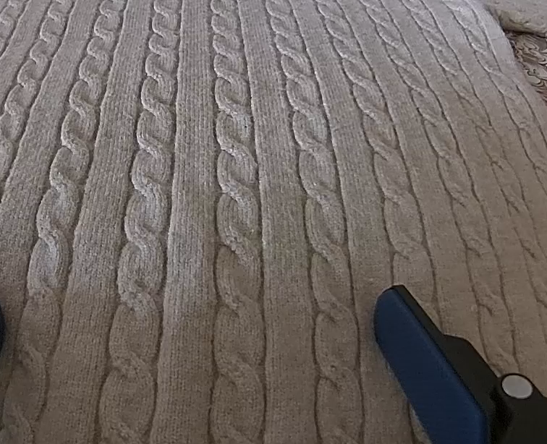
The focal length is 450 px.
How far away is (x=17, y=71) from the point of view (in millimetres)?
153

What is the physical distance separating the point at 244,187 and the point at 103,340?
0.060 m

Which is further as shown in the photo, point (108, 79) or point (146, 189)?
point (108, 79)

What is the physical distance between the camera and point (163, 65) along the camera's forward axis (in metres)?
0.163

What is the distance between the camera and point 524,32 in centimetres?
24.8

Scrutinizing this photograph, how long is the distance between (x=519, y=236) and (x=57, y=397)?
14.5 centimetres

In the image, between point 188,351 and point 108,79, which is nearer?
point 188,351

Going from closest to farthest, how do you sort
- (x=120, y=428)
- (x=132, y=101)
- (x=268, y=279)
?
(x=120, y=428) < (x=268, y=279) < (x=132, y=101)

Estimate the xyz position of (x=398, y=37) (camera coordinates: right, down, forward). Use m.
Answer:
(0.063, -0.086, 0.197)

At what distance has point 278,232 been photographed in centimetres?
12.6

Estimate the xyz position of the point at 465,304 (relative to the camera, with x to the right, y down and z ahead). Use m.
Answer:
(0.056, 0.024, 0.119)

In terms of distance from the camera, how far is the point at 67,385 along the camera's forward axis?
0.308 feet

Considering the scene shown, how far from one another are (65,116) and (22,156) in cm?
2.3

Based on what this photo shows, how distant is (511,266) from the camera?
0.417 ft

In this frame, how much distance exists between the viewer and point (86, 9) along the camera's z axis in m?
0.187

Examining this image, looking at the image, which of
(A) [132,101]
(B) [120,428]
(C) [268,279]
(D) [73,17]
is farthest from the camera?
(D) [73,17]

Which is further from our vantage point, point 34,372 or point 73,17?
point 73,17

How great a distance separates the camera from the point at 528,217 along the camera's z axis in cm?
13.9

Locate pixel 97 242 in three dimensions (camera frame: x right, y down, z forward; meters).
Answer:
(-0.048, 0.006, 0.116)

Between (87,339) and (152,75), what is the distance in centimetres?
10.4

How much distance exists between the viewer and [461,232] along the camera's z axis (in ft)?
0.437

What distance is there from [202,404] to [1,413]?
49 mm
